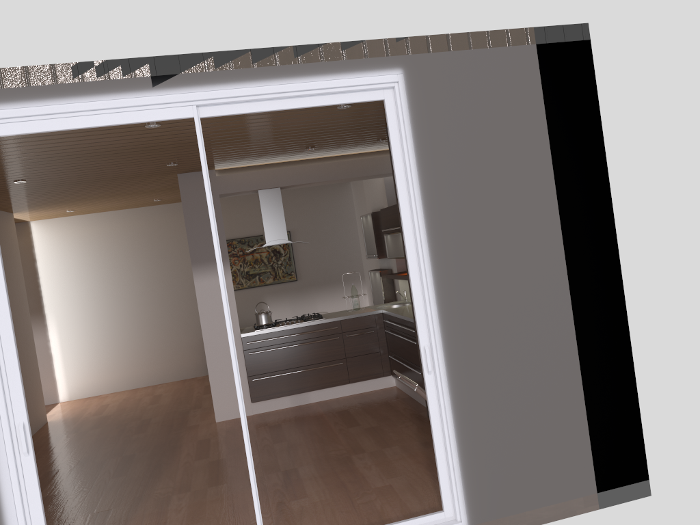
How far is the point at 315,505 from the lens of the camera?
4063mm

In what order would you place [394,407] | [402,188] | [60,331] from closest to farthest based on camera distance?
[402,188]
[394,407]
[60,331]

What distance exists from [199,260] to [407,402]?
266cm

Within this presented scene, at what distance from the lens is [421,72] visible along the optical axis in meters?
3.41

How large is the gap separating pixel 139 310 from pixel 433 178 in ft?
22.7

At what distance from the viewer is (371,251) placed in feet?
26.1

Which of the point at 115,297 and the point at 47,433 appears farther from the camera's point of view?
the point at 115,297

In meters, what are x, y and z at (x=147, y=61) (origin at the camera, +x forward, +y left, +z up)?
(3.10, 1.03, 1.03)

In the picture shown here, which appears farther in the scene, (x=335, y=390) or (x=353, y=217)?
(x=353, y=217)

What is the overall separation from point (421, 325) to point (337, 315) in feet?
11.6

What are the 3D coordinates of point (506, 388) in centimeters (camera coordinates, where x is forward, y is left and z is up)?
(352, -91, -73)

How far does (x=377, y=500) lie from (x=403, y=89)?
103 inches

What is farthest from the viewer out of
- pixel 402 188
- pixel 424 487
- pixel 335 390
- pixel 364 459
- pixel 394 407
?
pixel 335 390

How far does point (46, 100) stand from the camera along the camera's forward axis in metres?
3.00

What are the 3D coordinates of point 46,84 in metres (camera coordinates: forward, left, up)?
(3.00, 1.50, 0.88)

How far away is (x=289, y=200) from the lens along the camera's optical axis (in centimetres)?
965

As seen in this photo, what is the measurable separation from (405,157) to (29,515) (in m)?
2.68

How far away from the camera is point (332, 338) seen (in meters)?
6.70

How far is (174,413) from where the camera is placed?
23.8ft

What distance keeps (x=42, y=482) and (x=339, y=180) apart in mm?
4184

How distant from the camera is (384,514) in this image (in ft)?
12.4

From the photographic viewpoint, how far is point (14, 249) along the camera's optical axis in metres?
7.52

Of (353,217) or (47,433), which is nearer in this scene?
(47,433)
